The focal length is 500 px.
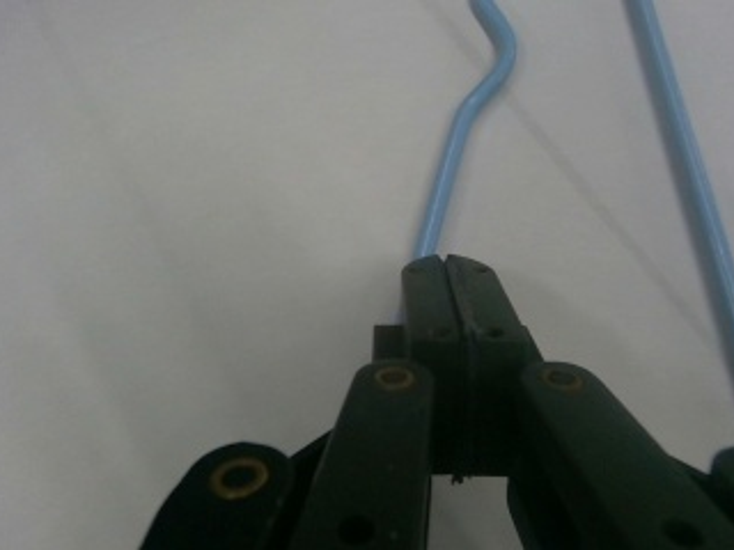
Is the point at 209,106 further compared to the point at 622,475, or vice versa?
the point at 209,106

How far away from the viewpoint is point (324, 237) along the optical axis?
0.119 metres

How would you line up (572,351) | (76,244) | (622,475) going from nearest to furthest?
(622,475), (572,351), (76,244)

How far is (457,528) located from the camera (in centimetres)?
10.0

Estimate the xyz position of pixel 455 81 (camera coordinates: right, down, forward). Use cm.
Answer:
(2.2, -4.8, 12.3)

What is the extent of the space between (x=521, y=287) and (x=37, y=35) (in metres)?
0.148

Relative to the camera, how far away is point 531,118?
11.8 cm

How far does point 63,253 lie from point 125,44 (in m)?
0.059

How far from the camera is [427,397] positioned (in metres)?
0.061

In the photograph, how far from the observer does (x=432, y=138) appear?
0.395 ft

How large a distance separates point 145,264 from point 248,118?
45 mm

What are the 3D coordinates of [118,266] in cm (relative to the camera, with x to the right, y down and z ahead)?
(-6.0, -0.2, 12.5)

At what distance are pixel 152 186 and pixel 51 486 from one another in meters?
0.073

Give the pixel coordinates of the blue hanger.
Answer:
(459, 147)

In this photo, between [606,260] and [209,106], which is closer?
[606,260]

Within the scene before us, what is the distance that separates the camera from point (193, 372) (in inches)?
4.58

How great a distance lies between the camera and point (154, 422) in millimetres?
115

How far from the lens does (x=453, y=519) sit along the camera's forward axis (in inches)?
3.95
